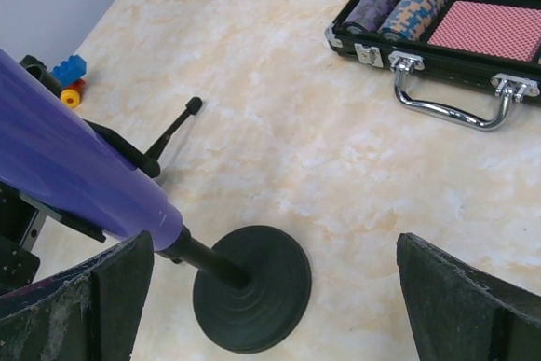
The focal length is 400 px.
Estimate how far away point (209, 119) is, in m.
0.490
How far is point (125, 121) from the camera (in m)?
0.565
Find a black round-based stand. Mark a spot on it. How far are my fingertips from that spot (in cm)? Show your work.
Where the fingertips would meet: pixel (274, 241), depth ≈ 14.9 cm
Black round-based stand: pixel (253, 281), depth ≈ 33.8 cm
Ahead = object depth - fingertip depth = 33.8 - 14.9 = 18.9 cm
Right of the fingertips ≈ -2.3 cm
Down from the fingertips ≈ 6.0 cm
Straight-line distance = √(ahead² + right² + down²) = √(18.9² + (-2.3)² + 6.0²) = 20.0 cm
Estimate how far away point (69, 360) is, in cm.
9.0
